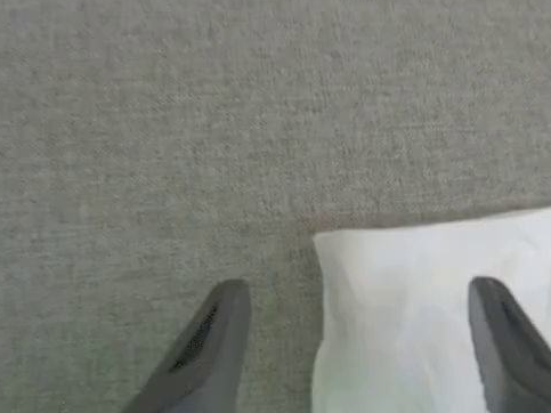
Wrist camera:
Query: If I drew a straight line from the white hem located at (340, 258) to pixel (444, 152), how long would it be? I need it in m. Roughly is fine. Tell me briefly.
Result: 0.04 m
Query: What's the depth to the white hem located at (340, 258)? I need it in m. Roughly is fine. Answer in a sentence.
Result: The depth is 0.13 m.
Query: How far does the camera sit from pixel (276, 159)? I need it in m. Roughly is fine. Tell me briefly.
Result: Somewhere near 0.13 m.
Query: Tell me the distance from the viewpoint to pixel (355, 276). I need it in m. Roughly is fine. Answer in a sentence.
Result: I'd estimate 0.13 m.
